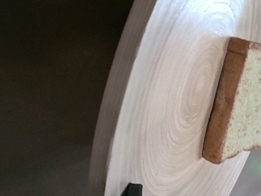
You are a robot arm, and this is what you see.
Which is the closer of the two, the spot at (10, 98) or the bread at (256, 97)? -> The spot at (10, 98) is closest.
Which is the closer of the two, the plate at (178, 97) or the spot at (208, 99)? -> The plate at (178, 97) is closest.
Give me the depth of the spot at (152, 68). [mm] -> Around 149 mm.
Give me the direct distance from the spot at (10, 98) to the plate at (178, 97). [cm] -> Approximately 10.7 cm.
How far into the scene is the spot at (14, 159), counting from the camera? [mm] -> Close to 165 mm.
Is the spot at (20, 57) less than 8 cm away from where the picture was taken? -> Nope.
